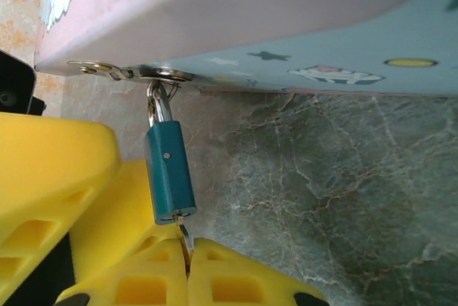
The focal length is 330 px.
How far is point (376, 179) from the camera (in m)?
0.085
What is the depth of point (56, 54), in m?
0.108
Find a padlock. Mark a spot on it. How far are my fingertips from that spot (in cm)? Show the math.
Where the fingertips would meet: at (191, 255), depth: about 9.3 cm
Padlock: at (172, 193), depth: about 8.3 cm
Forward = object depth - fingertip depth = 8.3 - 9.3 = -1.0 cm
Right of the fingertips: about -0.5 cm
Down from the fingertips: about -1.9 cm
Distance = sqrt(forward^2 + right^2 + down^2) = sqrt((-1.0)^2 + (-0.5)^2 + (-1.9)^2) = 2.2 cm
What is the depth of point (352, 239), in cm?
8.9
